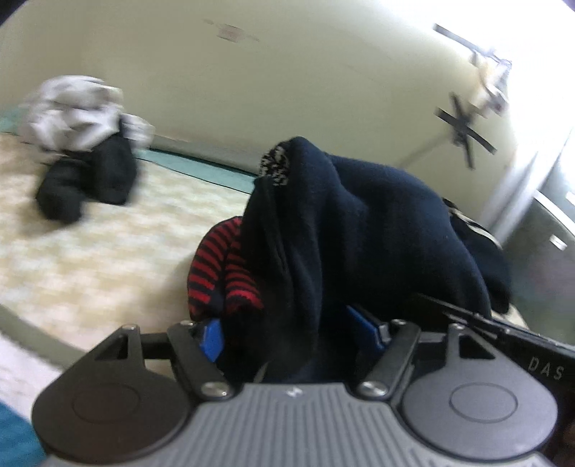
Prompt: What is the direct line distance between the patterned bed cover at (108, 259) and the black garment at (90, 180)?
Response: I'd say 0.10 m.

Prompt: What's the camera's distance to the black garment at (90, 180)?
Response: Roughly 0.22 m from the viewpoint.

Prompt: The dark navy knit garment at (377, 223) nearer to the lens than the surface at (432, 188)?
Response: Yep.

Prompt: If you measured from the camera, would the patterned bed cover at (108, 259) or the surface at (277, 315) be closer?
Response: That would be the surface at (277, 315).

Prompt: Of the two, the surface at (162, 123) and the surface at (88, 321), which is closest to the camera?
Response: Closer: the surface at (88, 321)

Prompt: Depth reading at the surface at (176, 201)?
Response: About 0.27 m from the camera.

